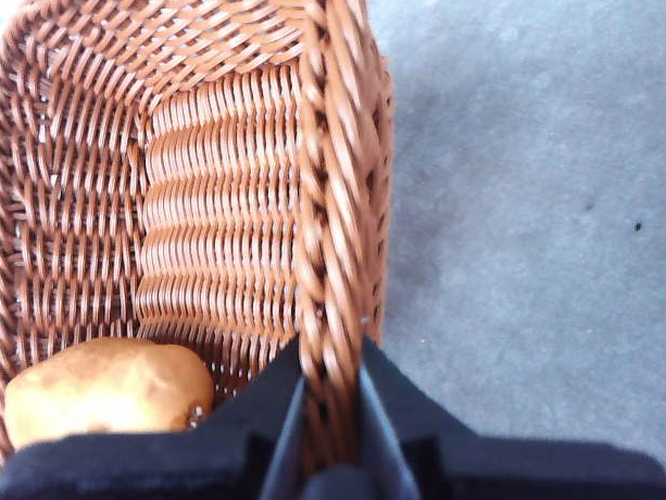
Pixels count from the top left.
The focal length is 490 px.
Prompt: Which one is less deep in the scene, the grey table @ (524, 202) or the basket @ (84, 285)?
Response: basket

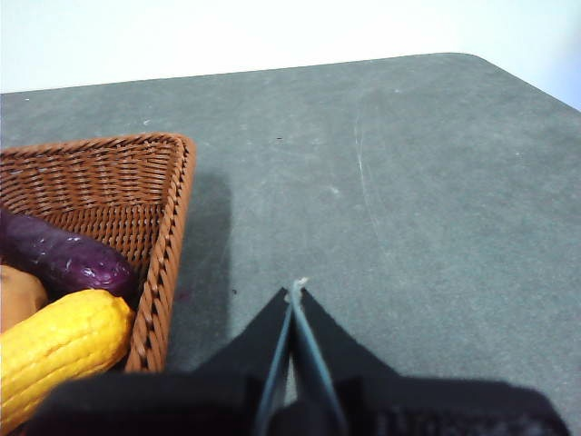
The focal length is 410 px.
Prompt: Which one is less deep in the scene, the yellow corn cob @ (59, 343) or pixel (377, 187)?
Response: yellow corn cob @ (59, 343)

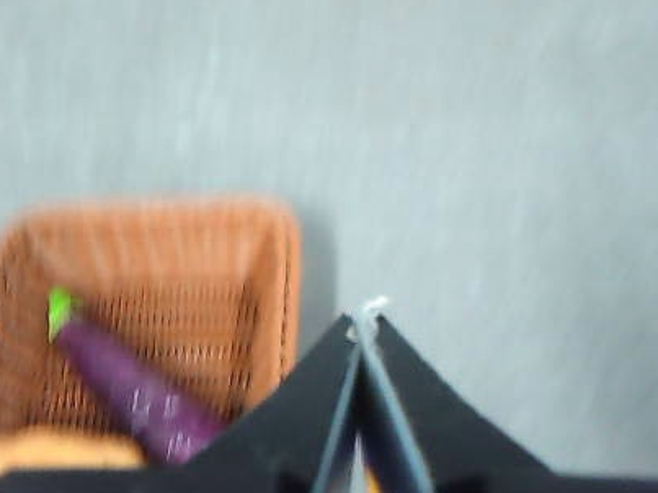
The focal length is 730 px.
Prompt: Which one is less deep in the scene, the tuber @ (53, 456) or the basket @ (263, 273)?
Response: tuber

